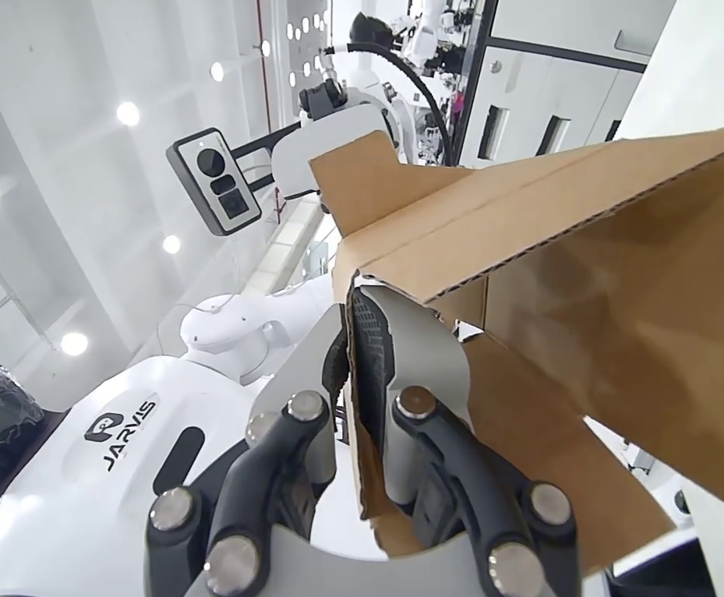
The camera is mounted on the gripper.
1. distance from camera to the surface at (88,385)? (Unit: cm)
469.6 centimetres
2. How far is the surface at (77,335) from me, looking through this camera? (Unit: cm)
453.7 centimetres
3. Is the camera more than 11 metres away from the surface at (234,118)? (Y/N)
N
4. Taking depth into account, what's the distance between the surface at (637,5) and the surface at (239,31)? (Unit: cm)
693.6 centimetres
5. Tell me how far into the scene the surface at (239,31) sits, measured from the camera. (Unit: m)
6.023 metres
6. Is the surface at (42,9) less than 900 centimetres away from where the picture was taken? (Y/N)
Y
